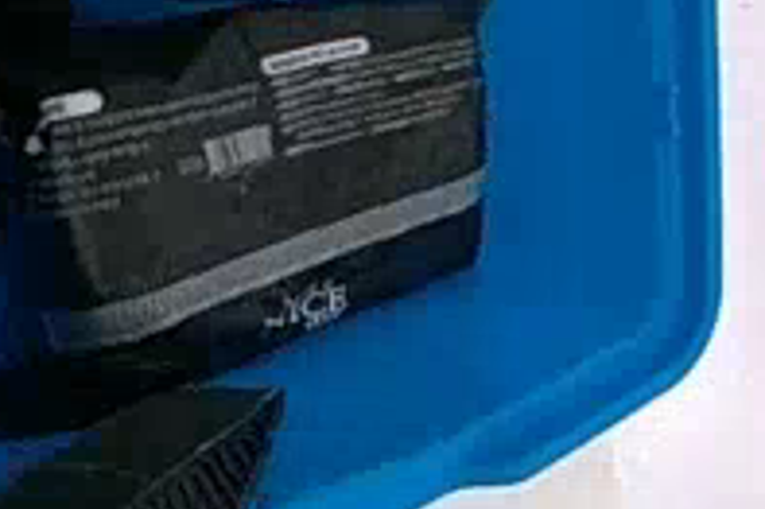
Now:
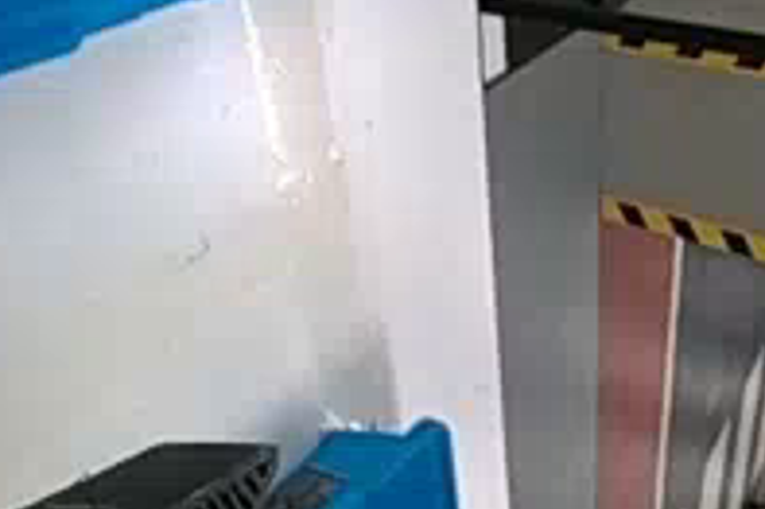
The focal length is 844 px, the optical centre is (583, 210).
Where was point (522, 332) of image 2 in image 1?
out of view
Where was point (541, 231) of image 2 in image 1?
out of view
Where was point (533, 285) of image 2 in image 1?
out of view
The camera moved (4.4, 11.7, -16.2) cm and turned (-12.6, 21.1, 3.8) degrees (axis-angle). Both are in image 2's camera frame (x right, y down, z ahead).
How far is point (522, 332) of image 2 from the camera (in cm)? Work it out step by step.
Match in image 1: out of view, so can't triangulate
Estimated depth ≈ 267.0 cm
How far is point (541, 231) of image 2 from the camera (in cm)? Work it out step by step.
Match in image 1: out of view, so can't triangulate
Estimated depth ≈ 257.7 cm
